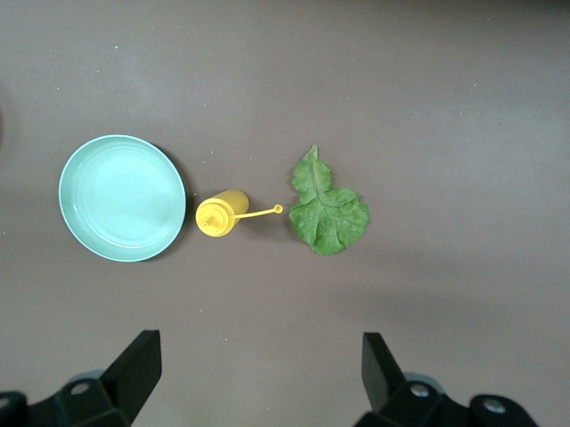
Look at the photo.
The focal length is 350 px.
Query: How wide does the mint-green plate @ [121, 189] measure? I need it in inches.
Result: The span of the mint-green plate @ [121, 189] from edge to edge is 7.7 inches.
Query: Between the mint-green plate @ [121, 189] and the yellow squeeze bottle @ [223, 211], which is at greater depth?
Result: Comparing the yellow squeeze bottle @ [223, 211] and the mint-green plate @ [121, 189], the more distant object is the mint-green plate.
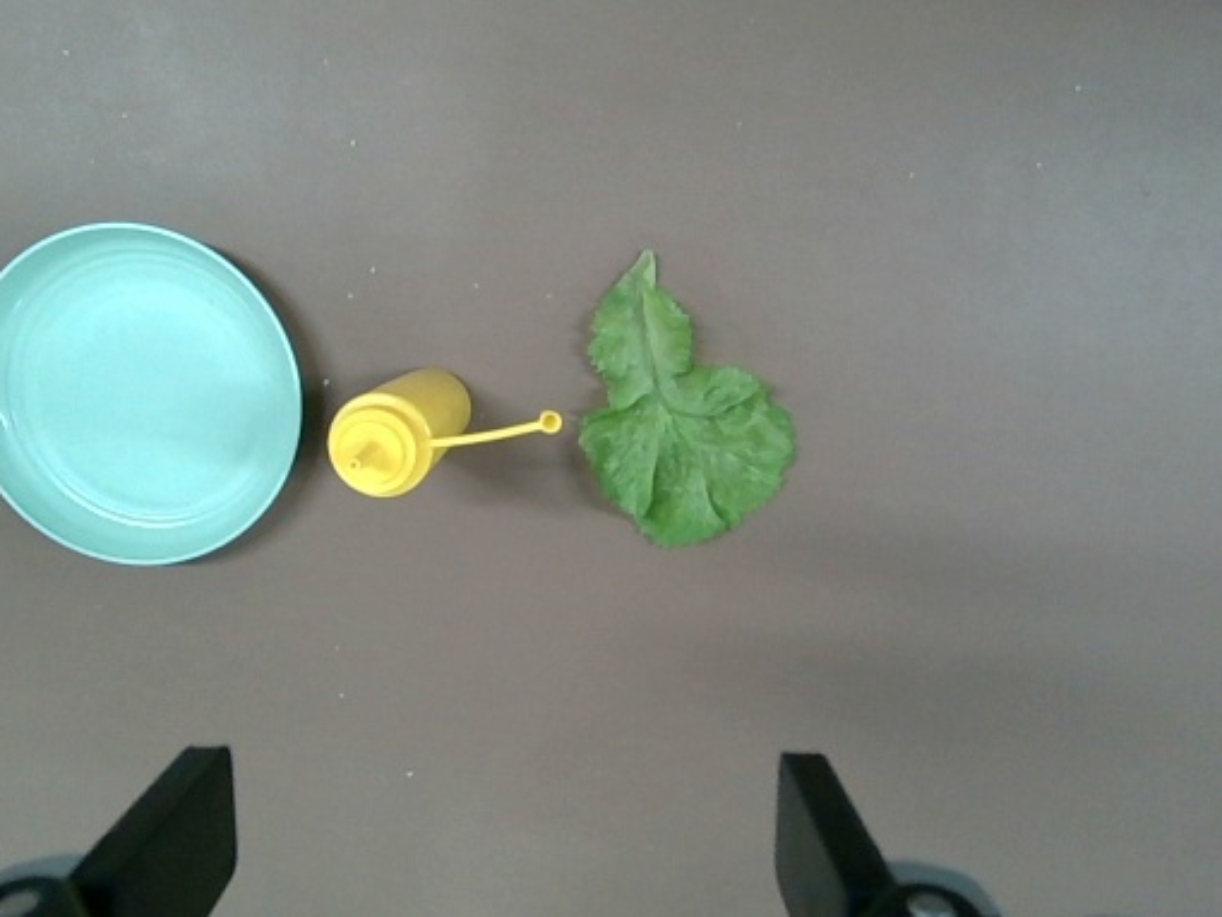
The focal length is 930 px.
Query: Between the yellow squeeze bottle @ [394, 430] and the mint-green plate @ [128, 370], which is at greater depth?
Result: Comparing the mint-green plate @ [128, 370] and the yellow squeeze bottle @ [394, 430], the more distant object is the mint-green plate.
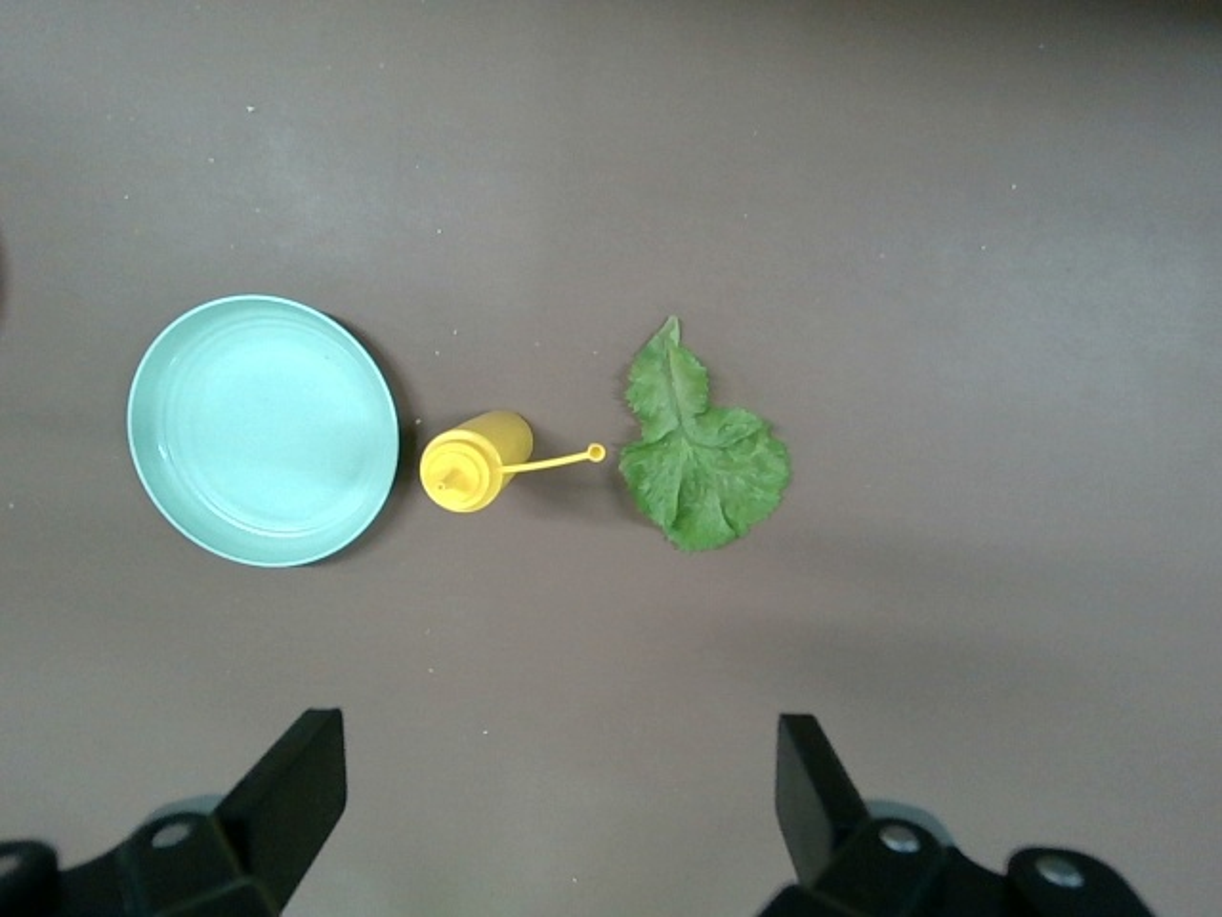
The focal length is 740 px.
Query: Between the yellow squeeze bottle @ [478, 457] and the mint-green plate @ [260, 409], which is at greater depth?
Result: Comparing the mint-green plate @ [260, 409] and the yellow squeeze bottle @ [478, 457], the more distant object is the mint-green plate.
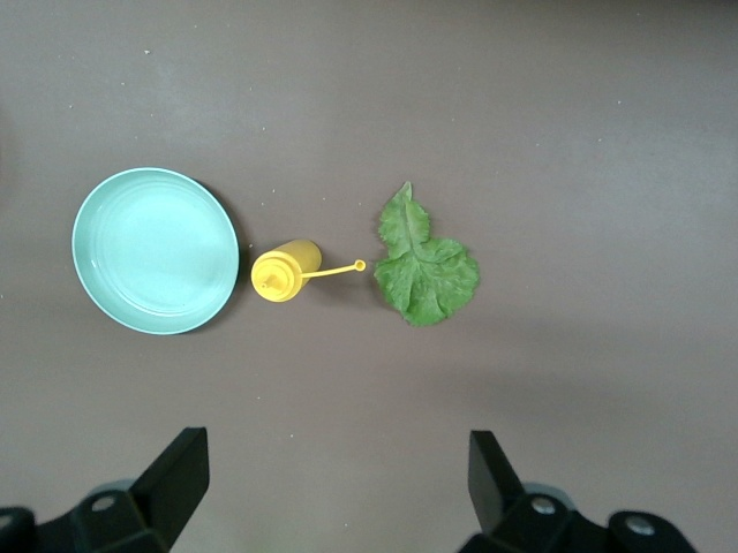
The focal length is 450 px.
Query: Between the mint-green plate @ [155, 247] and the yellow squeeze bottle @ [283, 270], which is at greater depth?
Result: Comparing the yellow squeeze bottle @ [283, 270] and the mint-green plate @ [155, 247], the more distant object is the mint-green plate.
